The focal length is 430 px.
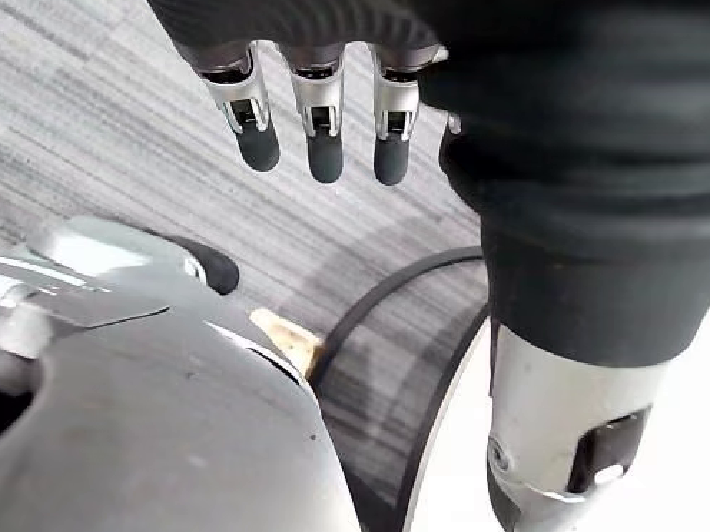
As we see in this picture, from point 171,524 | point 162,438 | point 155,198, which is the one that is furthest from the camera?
point 155,198

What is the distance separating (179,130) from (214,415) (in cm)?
53.7

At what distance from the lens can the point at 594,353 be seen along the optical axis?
0.223ft

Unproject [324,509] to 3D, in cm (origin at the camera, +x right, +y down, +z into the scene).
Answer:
(-0.9, 7.4, 13.0)

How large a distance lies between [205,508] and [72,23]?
0.68 meters

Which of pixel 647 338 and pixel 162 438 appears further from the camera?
pixel 162 438

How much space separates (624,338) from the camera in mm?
65

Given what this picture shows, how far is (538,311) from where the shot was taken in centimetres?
7.0

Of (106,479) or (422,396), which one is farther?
(422,396)

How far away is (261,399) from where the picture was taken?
16.0 cm

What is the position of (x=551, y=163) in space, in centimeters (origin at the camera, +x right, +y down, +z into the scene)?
(2.5, -1.3, 5.4)

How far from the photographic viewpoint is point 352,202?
0.63 metres

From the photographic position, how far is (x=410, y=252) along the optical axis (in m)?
0.64

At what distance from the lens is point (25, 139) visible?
21.28 inches

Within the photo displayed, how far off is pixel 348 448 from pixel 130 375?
0.52 m

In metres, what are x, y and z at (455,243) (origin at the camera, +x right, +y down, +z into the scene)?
(0.156, -0.034, 0.664)

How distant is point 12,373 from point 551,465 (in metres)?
0.14

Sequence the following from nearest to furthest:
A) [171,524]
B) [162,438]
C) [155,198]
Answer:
1. [171,524]
2. [162,438]
3. [155,198]

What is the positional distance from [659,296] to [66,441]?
0.11 m

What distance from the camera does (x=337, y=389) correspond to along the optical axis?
1.994ft

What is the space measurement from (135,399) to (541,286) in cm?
10.8

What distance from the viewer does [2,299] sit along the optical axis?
149mm

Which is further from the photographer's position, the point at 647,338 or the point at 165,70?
the point at 165,70
